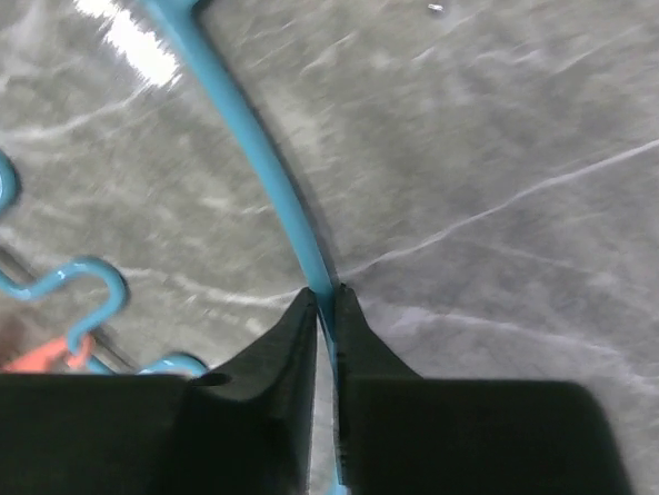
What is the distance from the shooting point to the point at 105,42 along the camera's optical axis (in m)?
0.115

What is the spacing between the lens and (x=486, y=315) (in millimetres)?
153

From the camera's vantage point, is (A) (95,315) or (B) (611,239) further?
(A) (95,315)

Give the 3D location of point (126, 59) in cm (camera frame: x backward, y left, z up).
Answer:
(-11.7, 5.4, 5.0)

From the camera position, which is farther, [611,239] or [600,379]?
[600,379]

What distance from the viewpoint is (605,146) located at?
121 millimetres

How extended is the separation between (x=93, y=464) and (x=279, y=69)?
106mm

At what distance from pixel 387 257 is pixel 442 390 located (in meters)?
0.111

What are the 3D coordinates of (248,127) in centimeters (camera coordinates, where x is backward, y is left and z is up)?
(-12.4, 2.3, 3.4)

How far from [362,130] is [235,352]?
97mm

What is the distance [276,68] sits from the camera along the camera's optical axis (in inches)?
4.57

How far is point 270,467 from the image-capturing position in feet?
0.205

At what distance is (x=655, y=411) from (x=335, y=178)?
163mm

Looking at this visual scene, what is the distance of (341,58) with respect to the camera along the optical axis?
114 millimetres

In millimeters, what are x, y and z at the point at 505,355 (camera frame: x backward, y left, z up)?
(-162, -66, -40)

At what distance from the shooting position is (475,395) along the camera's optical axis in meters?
0.033

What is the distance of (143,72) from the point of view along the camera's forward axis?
119 millimetres

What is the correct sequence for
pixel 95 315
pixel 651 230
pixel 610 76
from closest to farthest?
pixel 610 76 < pixel 651 230 < pixel 95 315

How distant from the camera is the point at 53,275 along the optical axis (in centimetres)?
15.3

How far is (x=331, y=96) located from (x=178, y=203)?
0.058 meters

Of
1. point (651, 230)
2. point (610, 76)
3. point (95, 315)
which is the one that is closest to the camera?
point (610, 76)

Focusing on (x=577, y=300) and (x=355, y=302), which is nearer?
(x=355, y=302)

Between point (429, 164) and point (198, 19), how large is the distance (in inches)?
2.88
